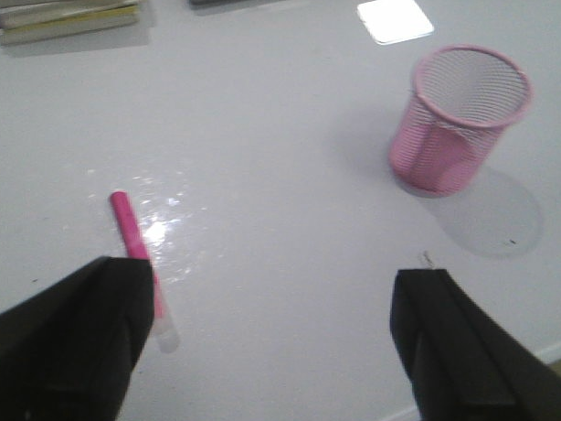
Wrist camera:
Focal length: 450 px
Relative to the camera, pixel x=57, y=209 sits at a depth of 15.4 inches.
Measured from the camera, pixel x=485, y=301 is 14.0 inches away.
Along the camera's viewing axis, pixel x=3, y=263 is 14.4 inches out.
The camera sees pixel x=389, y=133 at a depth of 17.3 inches.
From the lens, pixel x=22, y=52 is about 19.3 inches away.
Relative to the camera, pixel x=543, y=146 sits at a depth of 17.1 inches.
